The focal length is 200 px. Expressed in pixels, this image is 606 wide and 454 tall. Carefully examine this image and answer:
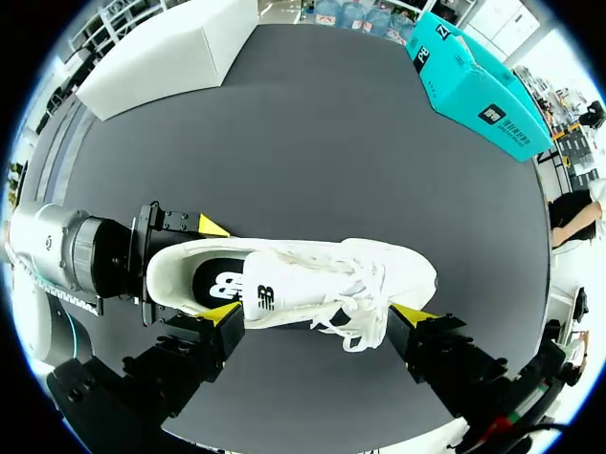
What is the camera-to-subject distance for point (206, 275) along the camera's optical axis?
7.43 inches

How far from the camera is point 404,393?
208 millimetres

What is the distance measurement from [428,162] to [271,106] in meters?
0.265

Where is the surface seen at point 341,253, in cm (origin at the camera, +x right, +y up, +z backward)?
(3.5, -2.5, -18.2)

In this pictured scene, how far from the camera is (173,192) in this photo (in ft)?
0.790

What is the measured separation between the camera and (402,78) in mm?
303

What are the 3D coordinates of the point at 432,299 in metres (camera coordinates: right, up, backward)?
(0.187, -0.106, -0.235)

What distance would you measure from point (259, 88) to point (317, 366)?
1.406 feet

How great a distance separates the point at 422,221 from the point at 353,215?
0.108 m

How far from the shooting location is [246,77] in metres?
0.279

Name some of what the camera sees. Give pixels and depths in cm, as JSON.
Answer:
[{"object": "insole", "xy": [218, 283], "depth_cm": 18.8}]

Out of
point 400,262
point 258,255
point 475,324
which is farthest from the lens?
point 475,324

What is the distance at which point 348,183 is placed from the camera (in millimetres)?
255

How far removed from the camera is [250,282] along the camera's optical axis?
160mm

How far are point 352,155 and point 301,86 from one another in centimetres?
15.7

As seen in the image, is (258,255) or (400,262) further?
(400,262)

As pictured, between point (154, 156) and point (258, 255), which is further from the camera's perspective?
point (154, 156)

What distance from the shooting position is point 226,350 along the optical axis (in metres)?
0.080
